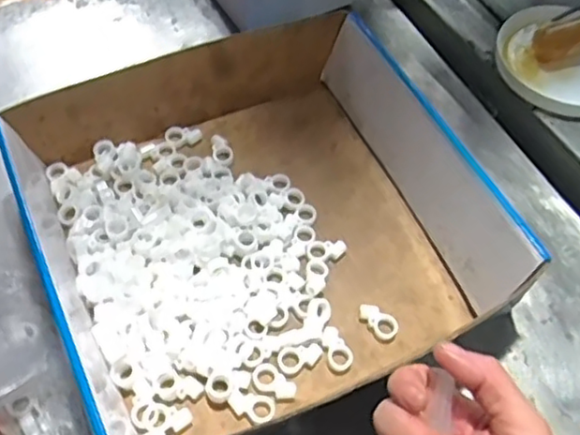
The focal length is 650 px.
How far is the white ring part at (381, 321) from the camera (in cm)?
46.1
